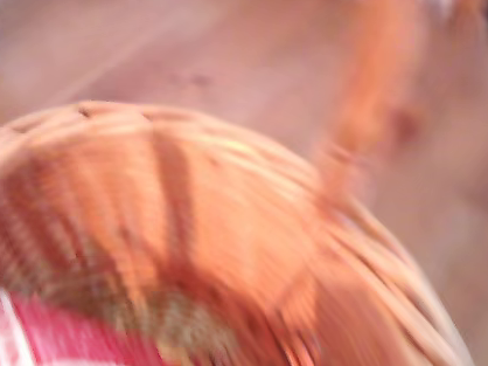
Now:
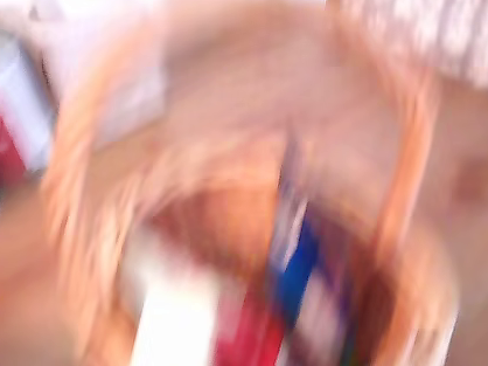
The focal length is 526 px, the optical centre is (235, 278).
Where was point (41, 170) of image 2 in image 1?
out of view
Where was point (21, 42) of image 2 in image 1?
out of view
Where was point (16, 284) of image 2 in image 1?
out of view
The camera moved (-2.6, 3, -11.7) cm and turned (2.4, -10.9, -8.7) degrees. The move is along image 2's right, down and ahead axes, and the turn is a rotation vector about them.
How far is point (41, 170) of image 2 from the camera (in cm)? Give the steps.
Same point in image 1: out of view, so can't triangulate
Depth ≈ 52.2 cm
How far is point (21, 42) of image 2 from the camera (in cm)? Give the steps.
Same point in image 1: out of view, so can't triangulate
Depth ≈ 46.4 cm
